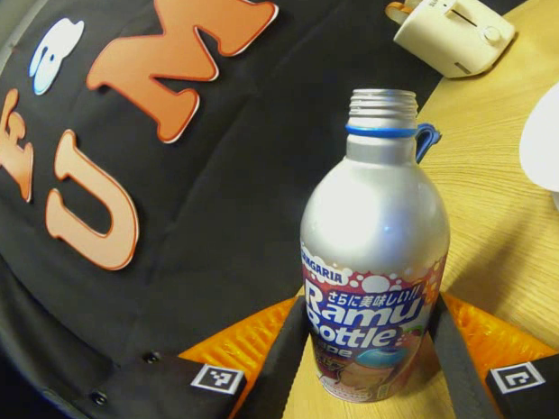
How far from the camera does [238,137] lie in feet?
1.669

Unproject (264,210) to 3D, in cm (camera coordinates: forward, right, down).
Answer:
(54.4, -2.9, 0.2)

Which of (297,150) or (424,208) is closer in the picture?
(424,208)

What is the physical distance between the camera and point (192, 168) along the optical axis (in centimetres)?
52.4

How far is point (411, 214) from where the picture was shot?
0.088m

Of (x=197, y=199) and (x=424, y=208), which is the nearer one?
(x=424, y=208)

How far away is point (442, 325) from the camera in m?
0.104

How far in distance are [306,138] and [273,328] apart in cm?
44.5

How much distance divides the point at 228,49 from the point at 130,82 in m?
0.217

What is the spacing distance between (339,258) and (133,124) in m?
0.555

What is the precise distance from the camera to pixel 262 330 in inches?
4.71

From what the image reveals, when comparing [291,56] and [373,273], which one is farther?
[291,56]

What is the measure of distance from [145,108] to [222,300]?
0.466m

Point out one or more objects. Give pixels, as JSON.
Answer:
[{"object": "silver water bottle", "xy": [375, 231]}]

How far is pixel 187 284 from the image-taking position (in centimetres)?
59.5

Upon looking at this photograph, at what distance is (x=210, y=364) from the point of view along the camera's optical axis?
94 millimetres

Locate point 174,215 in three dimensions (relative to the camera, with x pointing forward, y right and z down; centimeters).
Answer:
(55.0, -21.1, 1.8)

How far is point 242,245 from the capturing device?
56.4 cm
